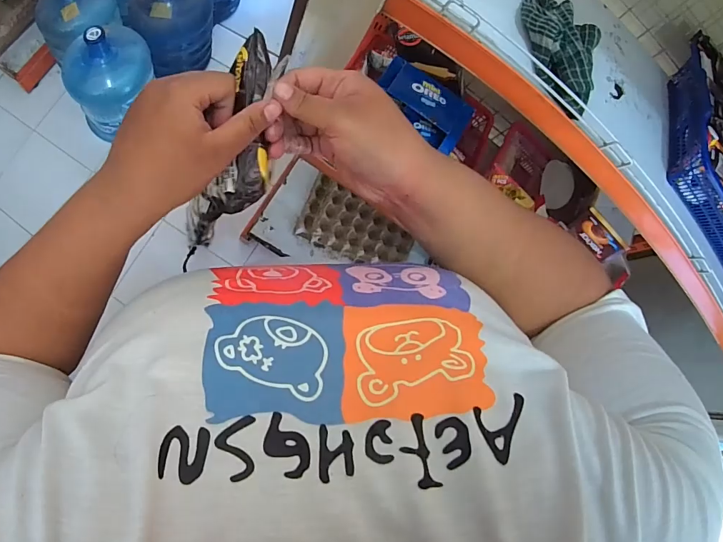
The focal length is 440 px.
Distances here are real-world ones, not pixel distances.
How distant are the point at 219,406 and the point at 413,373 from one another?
99 millimetres

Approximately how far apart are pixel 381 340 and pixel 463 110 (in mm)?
646

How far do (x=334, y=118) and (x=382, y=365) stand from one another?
0.498ft

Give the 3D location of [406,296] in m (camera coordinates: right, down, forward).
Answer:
(0.029, 0.016, 0.274)

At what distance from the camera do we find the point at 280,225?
1306mm

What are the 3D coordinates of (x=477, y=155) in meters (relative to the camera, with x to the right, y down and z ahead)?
(0.258, -0.237, 0.903)

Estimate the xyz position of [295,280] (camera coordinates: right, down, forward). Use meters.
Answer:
(-0.042, 0.006, 0.281)

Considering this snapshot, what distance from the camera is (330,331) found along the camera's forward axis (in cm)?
24.1

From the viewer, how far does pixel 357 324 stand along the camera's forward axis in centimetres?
24.8

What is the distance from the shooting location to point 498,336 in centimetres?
24.8

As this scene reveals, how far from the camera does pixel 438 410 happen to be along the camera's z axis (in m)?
0.21

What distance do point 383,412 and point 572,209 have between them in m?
0.84

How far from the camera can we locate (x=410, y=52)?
787 mm

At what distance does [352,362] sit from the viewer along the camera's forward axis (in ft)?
0.76

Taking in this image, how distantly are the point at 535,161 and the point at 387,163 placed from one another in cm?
91.5

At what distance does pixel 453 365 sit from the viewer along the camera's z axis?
0.23 m

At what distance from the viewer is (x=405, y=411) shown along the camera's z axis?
8.20 inches
